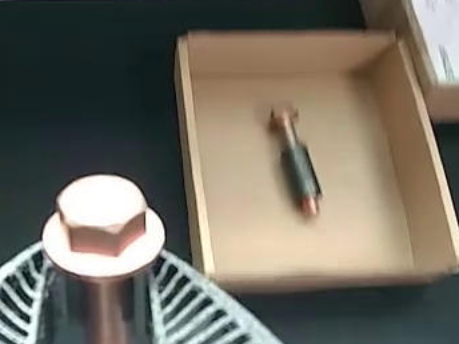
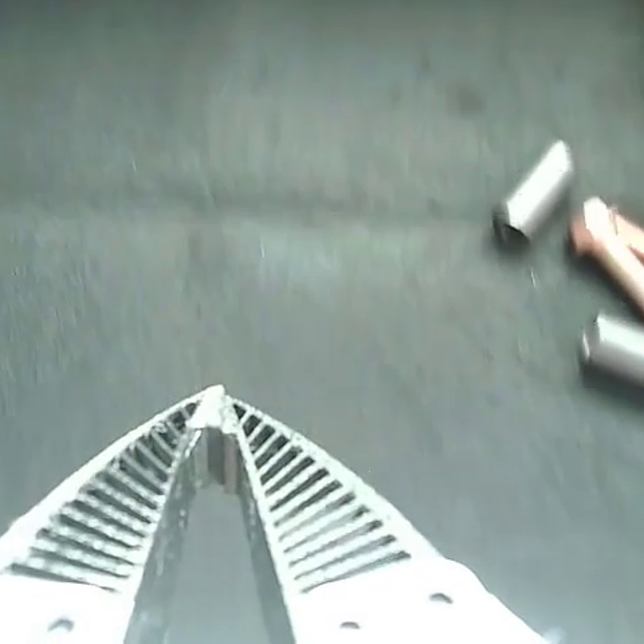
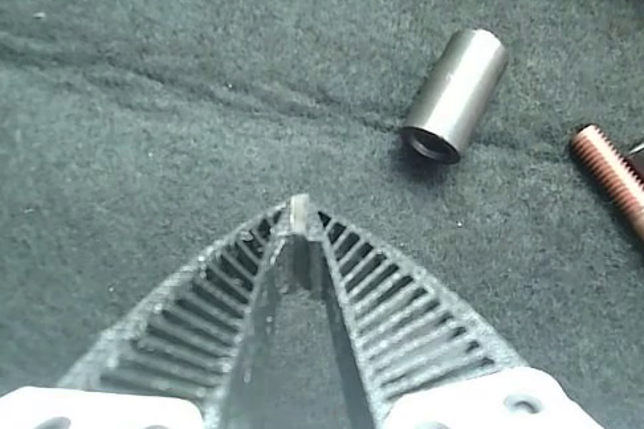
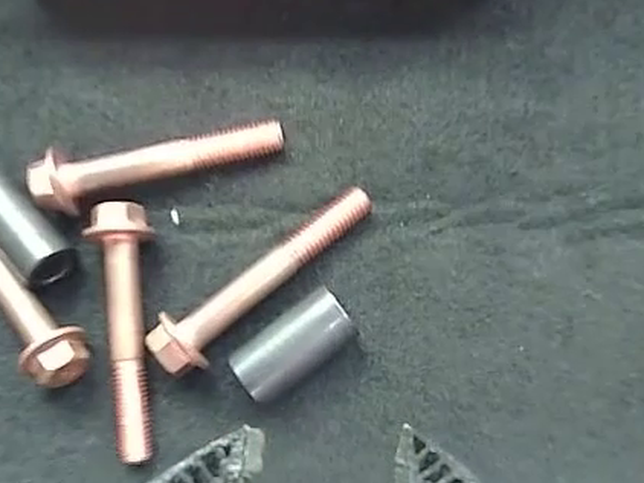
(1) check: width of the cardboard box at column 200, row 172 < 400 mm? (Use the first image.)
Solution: yes
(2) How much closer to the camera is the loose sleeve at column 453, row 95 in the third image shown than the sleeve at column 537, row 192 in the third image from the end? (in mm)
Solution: 86
